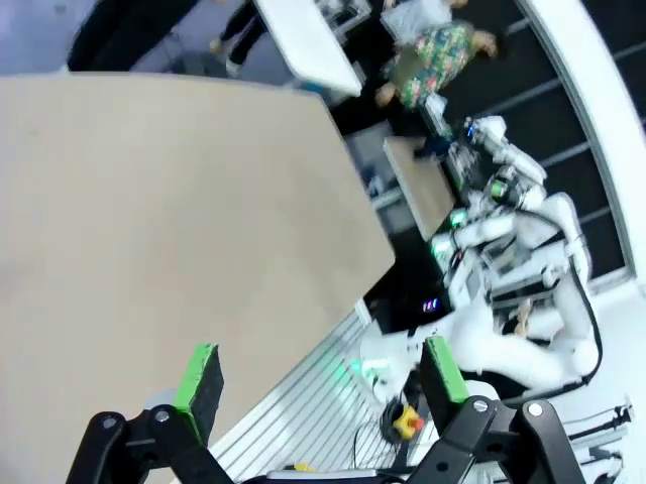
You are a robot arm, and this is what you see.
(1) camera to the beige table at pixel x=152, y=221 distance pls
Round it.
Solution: Roughly 50 cm from the viewpoint.
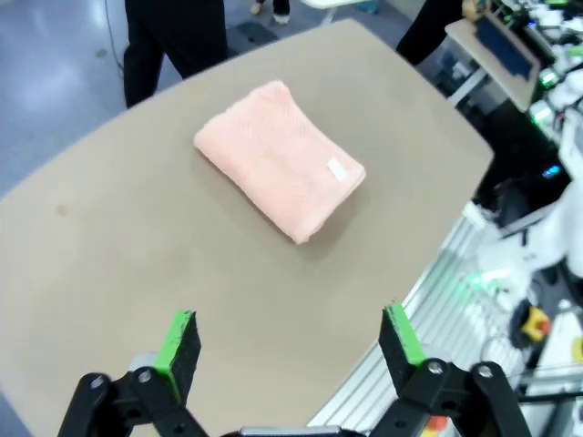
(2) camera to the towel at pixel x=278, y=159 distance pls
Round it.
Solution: Roughly 52 cm from the viewpoint.
